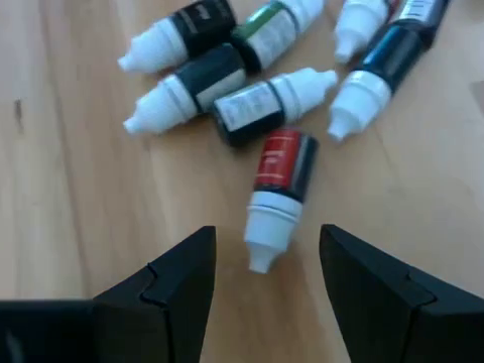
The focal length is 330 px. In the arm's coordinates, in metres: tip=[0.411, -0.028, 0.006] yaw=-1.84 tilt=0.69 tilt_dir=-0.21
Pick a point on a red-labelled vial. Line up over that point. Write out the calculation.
Red-labelled vial: at (288, 156)
Where the gripper would land: (270, 241)
Error right in the picture ~ 0.006 m
Error up in the picture ~ 0.026 m
Picture right, in the arm's axes = (cos(yaw), sin(yaw)) = (cos(-1.84), sin(-1.84)) = (-0.266, -0.964)
Picture up, in the arm's axes = (-sin(yaw), cos(yaw)) = (0.964, -0.266)
Move = error right * picture right + error up * picture up = 0.006 * (-0.266, -0.964) + 0.026 * (0.964, -0.266) = (0.023, -0.013) m
New position = tip + move = (0.411, -0.028) + (0.023, -0.013) = (0.434, -0.041) m
Distance to move = sqrt(0.023**2 + (-0.013)**2) = 0.026 m
Lined up before the move (within 0.02 m)? 0.026 >= 0.02, so no
